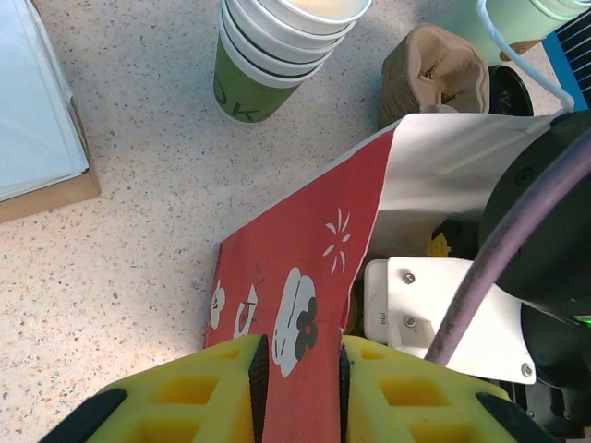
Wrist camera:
Ranking the surface at 94,170 and the surface at 535,350 by distance from the camera, which comes out farther?
A. the surface at 94,170 B. the surface at 535,350
A. the surface at 94,170
What distance is the surface at 403,59 from the camera at?
A. 0.355 m B. 0.603 m
A. 0.355 m
From where this photo was taken, how far away is the surface at 195,332?
A. 0.308 m B. 0.193 m
A. 0.308 m
Estimate how far from the lens the surface at 555,289 is.
A. 0.090 m B. 0.155 m
A. 0.090 m
How far back from the lens is the surface at 420,238?
A. 0.259 m B. 0.487 m C. 0.137 m D. 0.916 m
A. 0.259 m
Between the surface at 461,76 and the surface at 535,350, how far is it?
A. 0.709 m B. 0.328 m
B. 0.328 m
Q: distance between the surface at 403,59 and the surface at 555,289?
A. 0.322 m B. 0.174 m
A. 0.322 m
Where along the depth axis is the surface at 461,76, counting from the camera?
A. 0.237 m B. 0.395 m
B. 0.395 m
